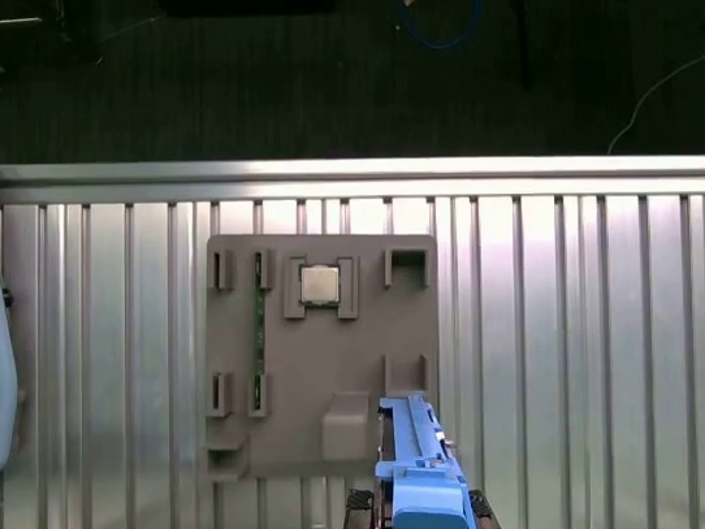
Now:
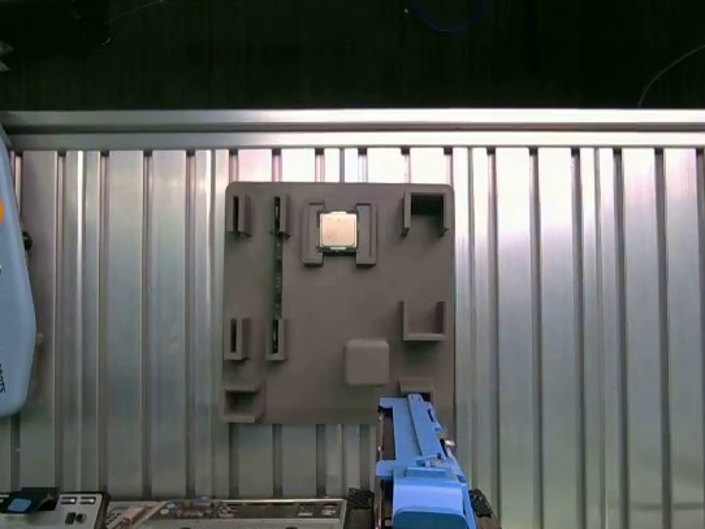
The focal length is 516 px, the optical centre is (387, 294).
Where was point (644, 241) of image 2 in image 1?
[628, 289]
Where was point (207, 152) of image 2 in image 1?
[188, 204]
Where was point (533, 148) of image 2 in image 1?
[517, 197]
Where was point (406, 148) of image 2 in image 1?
[388, 198]
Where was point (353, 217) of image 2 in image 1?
[334, 271]
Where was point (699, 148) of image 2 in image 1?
[683, 195]
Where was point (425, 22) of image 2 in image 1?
[417, 40]
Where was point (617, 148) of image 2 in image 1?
[600, 196]
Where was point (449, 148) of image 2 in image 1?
[431, 198]
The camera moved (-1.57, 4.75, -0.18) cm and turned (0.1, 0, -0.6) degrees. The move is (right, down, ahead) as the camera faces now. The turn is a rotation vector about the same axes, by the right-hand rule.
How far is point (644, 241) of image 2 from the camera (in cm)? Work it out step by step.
Match in image 1: (628, 289)
Lens distortion: small
With the camera's turn undone = (628, 289) rotated by (-0.1, 0, 0.6) degrees = (628, 292)
Shift in y = 292 − 241 = 51 px
Pixels from centre = 292 − 294 = -2 px
Depth = (focal length × move down − pixels from centre × move ahead) / shift = (516 × 4.75 − (-2) × (-0.18)) / 51 = (2451 − 0.36) / 51 = 2450.64 / 51 = 48.1 cm
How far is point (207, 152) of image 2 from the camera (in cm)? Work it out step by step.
Match in image 1: (188, 204)
Lens distortion: small
With the camera's turn undone = (188, 204) rotated by (-0.1, 0, 0.6) degrees = (189, 203)
Shift in y = 203 − 152 = 51 px
Pixels from centre = 203 − 294 = -91 px
Depth = (focal length × move down − pixels from centre × move ahead) / shift = (516 × 4.75 − (-91) × (-0.18)) / 51 = (2451 − 16.38) / 51 = 2434.62 / 51 = 47.7 cm
